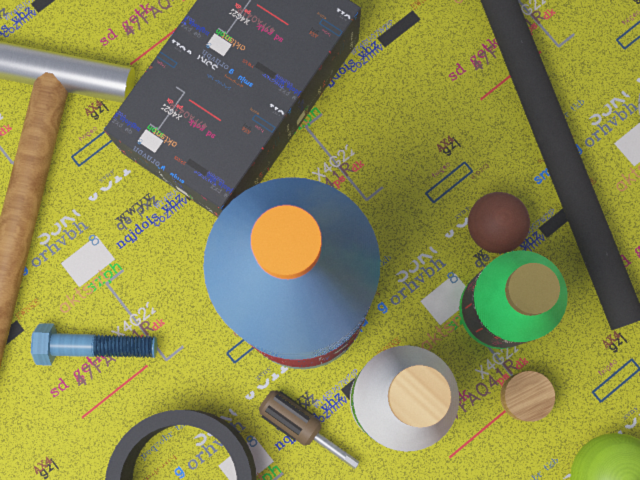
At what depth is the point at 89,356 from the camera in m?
0.76

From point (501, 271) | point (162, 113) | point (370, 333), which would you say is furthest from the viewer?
point (370, 333)

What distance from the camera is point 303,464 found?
0.76 m

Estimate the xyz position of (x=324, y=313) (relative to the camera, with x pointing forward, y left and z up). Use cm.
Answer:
(51.9, -0.2, -3.5)

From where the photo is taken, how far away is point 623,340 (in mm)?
771

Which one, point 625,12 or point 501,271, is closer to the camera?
point 501,271

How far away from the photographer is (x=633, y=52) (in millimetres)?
803

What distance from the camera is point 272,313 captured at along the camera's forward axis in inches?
20.23

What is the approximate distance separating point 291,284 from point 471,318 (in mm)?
260

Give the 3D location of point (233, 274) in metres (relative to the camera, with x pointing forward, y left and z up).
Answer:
(0.516, 0.041, -0.016)

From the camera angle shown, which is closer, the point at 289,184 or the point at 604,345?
the point at 289,184

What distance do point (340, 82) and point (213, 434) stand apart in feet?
0.88

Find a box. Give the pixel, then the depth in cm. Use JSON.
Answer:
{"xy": [232, 92], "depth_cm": 72.8}

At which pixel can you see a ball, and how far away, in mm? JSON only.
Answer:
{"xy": [498, 222], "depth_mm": 742}

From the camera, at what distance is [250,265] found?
49.9 centimetres

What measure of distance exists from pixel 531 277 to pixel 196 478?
0.912 ft

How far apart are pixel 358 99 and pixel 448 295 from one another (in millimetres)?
156

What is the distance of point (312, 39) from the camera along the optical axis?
733mm

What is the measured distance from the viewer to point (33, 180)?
768mm
